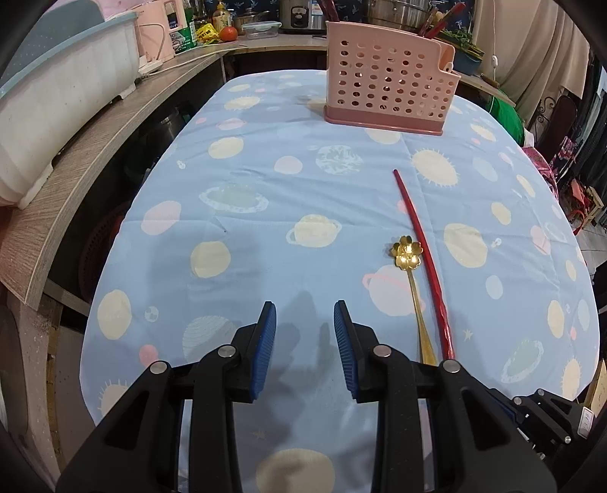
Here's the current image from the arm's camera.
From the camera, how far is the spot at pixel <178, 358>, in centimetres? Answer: roughly 13.8cm
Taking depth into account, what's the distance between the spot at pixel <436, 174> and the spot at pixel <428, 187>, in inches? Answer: roughly 1.3in
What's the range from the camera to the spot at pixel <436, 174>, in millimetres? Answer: roughly 235mm
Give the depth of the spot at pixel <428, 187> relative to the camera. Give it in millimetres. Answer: roughly 223mm
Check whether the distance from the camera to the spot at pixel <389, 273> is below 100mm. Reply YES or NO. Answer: NO
